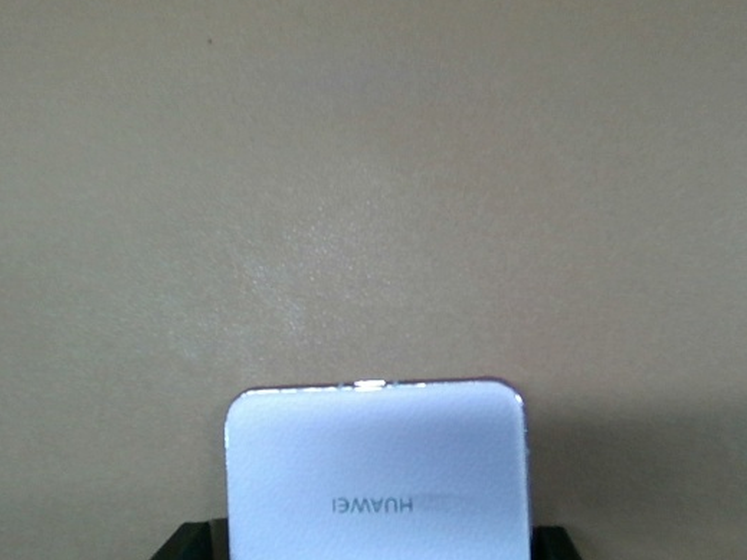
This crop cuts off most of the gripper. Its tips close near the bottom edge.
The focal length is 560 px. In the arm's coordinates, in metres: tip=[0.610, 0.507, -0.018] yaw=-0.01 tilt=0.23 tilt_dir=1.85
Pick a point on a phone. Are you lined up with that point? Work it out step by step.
Phone: pixel (380, 530)
Where the gripper would land: (380, 540)
Offset right in the image ≈ 0.004 m
Offset up in the image ≈ 0.009 m
Image right, in the arm's axes = (cos(yaw), sin(yaw)) = (cos(-0.01), sin(-0.01)) = (1.000, -0.010)
Image up, in the arm's axes = (-sin(yaw), cos(yaw)) = (0.010, 1.000)
Move = offset right × image right + offset up × image up = 0.004 × (1.000, -0.010) + 0.009 × (0.010, 1.000) = (0.004, 0.009) m
Goal = tip + move = (0.610, 0.507) + (0.004, 0.009) = (0.614, 0.516) m
Distance to move = √(0.004² + 0.009²) = 0.010 m
Lined up (within 0.02 m)? 0.010 < 0.02, so yes
